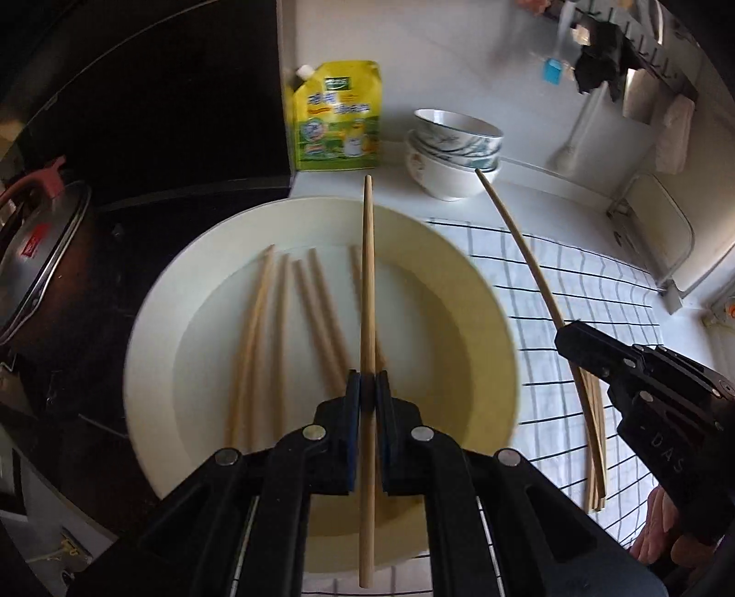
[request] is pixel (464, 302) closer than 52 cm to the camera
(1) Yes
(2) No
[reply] 1
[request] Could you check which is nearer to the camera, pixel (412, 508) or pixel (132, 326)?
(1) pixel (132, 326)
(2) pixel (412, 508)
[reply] 2
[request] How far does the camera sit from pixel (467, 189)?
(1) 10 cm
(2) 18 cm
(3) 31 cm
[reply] 3
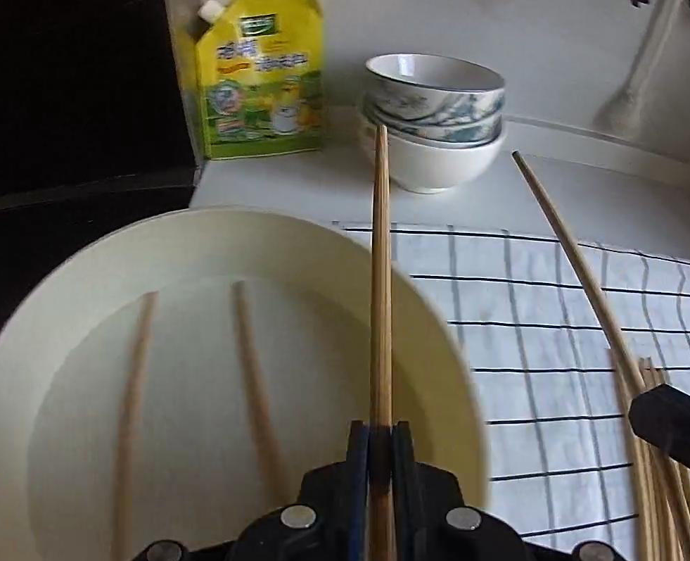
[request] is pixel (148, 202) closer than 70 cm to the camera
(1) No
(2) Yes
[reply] 2
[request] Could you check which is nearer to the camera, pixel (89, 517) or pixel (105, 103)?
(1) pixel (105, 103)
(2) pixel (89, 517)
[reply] 2
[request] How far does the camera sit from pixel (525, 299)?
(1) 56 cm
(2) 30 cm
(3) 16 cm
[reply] 2
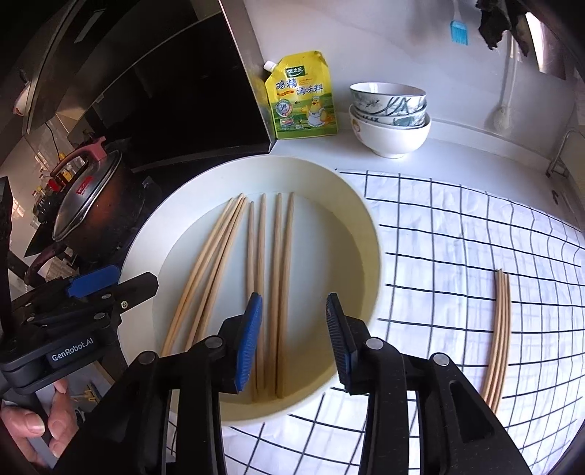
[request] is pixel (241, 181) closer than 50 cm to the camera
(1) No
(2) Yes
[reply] 2
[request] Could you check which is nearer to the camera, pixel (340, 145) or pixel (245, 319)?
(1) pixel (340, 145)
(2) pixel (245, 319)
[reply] 2
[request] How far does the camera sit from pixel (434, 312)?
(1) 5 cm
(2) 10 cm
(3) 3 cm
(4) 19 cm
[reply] 4
